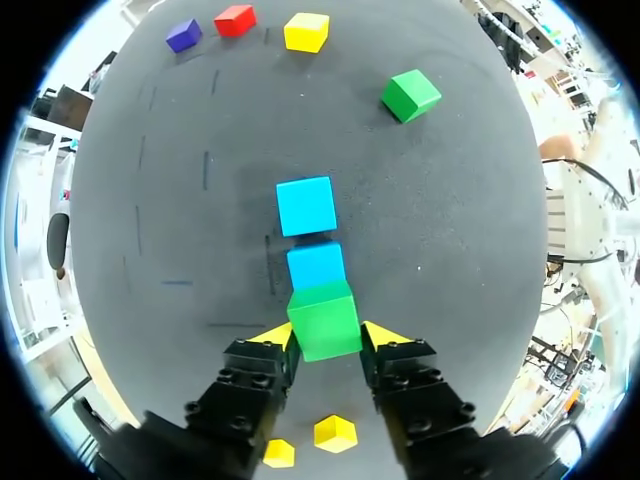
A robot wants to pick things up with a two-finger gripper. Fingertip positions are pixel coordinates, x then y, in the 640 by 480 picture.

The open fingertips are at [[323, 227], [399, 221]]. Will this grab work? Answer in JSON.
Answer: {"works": false, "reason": "finger_hits_object"}

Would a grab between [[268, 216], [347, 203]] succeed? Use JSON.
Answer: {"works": true}

